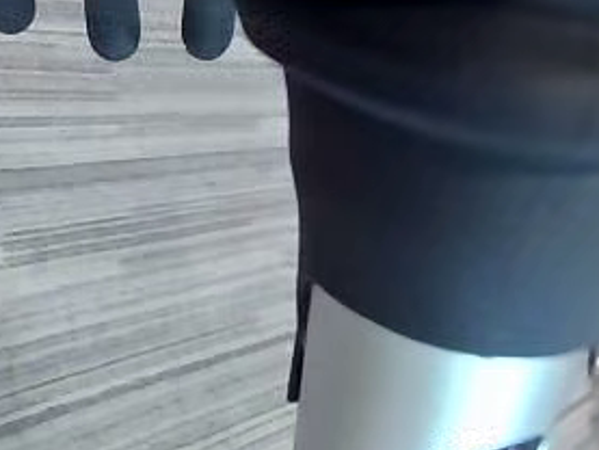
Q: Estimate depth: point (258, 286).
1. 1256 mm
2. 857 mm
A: 2
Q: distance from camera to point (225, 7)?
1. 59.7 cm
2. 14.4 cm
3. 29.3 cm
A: 2
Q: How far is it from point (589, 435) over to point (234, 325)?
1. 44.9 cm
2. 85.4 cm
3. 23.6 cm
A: 2
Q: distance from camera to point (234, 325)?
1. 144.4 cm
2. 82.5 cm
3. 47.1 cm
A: 2
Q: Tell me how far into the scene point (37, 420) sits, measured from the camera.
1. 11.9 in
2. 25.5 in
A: 2
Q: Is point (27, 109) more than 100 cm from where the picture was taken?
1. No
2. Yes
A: 1
